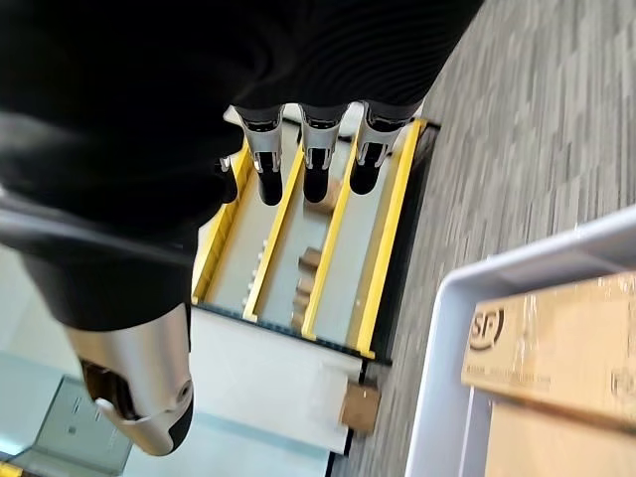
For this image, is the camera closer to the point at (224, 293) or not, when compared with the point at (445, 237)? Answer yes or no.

no

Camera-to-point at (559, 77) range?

Estimated at 95.0 cm.

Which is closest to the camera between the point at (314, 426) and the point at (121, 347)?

The point at (121, 347), it seems.

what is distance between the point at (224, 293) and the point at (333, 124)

Around 177.4 cm.

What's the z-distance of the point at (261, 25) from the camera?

I'd say 5.0 cm.

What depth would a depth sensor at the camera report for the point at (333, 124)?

About 13.8 cm from the camera.

